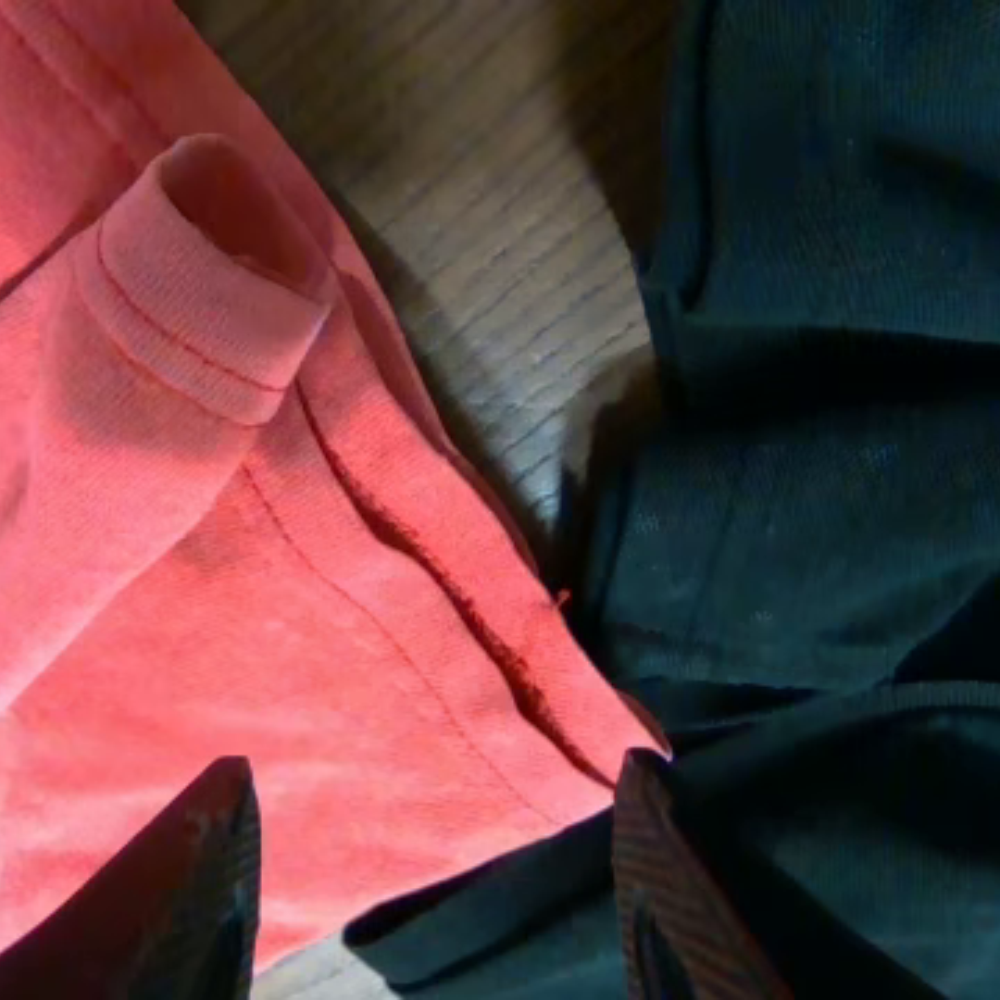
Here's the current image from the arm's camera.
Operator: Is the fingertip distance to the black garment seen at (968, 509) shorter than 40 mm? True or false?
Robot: False
